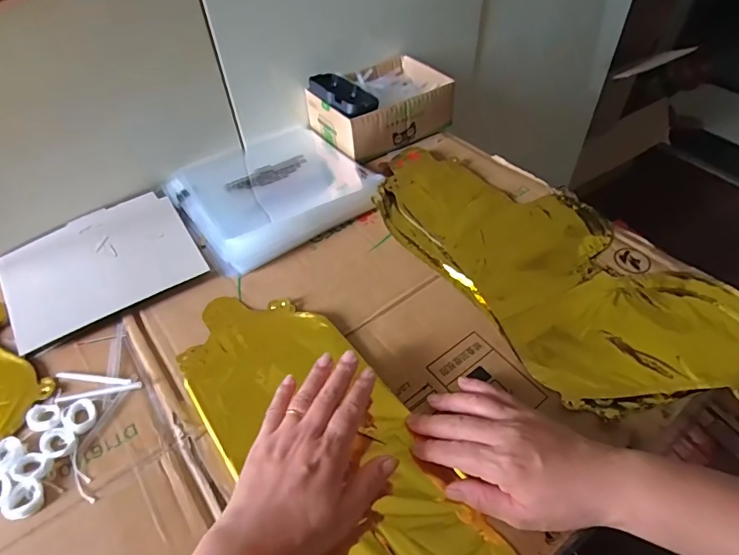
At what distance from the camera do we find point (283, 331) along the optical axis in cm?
45.3

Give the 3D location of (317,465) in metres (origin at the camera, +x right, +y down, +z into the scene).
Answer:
(-0.036, 0.129, 0.317)

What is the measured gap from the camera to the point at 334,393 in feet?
1.195

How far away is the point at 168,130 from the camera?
69.9 centimetres

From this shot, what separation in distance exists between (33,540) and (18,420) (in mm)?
113

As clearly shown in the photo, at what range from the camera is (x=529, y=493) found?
12.50 inches

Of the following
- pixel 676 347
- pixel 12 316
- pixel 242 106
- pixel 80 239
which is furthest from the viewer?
pixel 242 106

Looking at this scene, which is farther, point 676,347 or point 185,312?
point 185,312

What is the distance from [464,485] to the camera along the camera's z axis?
1.140 ft

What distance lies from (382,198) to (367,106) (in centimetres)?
13.3

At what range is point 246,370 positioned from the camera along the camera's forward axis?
42.5cm

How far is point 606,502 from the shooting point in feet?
1.021

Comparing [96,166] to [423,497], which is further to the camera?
[96,166]

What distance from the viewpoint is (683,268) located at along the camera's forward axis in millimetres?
507

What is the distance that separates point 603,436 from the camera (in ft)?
1.267

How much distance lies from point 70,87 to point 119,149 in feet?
0.313

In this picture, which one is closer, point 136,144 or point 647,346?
point 647,346

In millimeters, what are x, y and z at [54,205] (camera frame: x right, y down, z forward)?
(-444, -102, 649)

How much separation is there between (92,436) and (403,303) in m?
0.309

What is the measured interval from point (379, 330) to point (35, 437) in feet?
1.047

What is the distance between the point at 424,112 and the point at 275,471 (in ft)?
1.742

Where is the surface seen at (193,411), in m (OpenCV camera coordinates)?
(-0.157, 0.119, 0.409)

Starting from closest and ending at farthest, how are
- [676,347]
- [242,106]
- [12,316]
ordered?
1. [676,347]
2. [12,316]
3. [242,106]
